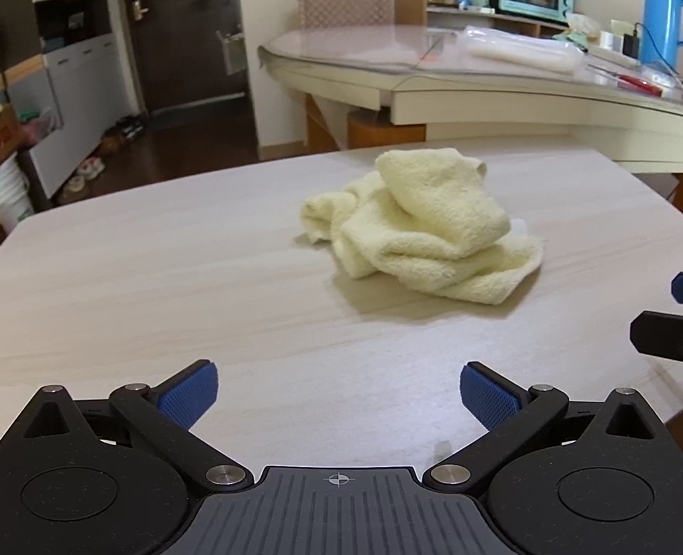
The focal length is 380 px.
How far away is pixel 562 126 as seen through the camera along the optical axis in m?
0.457

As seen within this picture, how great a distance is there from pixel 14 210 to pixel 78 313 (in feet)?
5.873

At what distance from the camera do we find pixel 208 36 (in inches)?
100.93

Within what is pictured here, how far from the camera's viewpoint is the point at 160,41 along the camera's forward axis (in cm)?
250.2

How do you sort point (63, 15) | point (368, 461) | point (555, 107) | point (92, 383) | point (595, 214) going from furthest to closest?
point (63, 15)
point (555, 107)
point (595, 214)
point (92, 383)
point (368, 461)

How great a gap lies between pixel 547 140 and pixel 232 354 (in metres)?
0.476

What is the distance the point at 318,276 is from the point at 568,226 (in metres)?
0.221

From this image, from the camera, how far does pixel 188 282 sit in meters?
0.259

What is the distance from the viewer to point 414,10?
4.254 feet

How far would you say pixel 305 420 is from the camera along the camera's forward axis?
0.581ft

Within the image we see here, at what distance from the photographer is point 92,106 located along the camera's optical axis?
203.1cm

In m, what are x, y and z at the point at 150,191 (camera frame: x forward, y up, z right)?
(0.378, 0.094, -0.211)

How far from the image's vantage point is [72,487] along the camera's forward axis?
0.046 metres

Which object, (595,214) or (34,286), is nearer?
(34,286)

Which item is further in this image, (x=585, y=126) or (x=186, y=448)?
(x=585, y=126)

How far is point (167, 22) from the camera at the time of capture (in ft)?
7.892

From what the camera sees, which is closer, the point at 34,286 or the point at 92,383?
the point at 92,383

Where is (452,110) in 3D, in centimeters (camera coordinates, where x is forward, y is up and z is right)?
(40.9, 19.7, 13.3)

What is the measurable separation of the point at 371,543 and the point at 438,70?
0.441 m

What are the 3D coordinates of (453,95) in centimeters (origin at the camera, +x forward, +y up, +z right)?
(39.2, 21.0, 13.1)

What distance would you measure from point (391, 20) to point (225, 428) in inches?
70.62

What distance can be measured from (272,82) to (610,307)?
5.984 ft

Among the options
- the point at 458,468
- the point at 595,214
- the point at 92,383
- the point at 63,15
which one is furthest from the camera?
the point at 63,15
